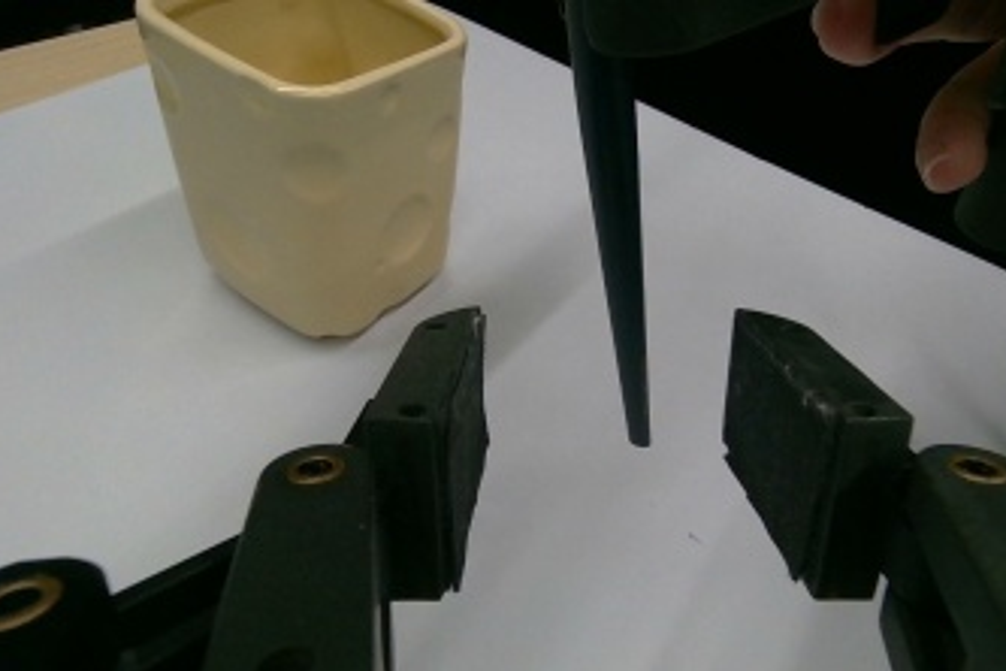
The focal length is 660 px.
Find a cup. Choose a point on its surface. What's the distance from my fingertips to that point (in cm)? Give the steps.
Where the fingertips would meet: at (623, 374), depth ≈ 11.2 cm
Cup: at (309, 149), depth ≈ 19.4 cm
Forward = object depth − fingertip depth = 19.4 − 11.2 = 8.2 cm
Right of the fingertips ≈ -8.6 cm
Down from the fingertips ≈ -6.5 cm
Distance = √(forward² + right² + down²) = √(8.2² + (-8.6)² + (-6.5)²) = 13.5 cm
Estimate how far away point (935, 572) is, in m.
0.068
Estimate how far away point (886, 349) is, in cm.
32.9
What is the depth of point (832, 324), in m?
0.333
